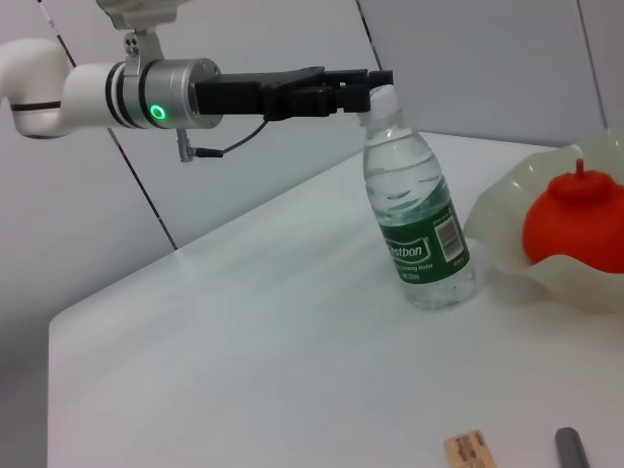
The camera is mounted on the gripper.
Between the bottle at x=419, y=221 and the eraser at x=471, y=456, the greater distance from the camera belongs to the bottle.
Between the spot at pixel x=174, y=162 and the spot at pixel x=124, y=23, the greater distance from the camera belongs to the spot at pixel x=174, y=162.
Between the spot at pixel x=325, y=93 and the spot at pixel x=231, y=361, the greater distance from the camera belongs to the spot at pixel x=231, y=361.
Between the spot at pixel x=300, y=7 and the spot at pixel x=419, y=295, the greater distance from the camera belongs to the spot at pixel x=300, y=7.
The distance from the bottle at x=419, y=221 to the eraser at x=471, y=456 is 17.9 centimetres.
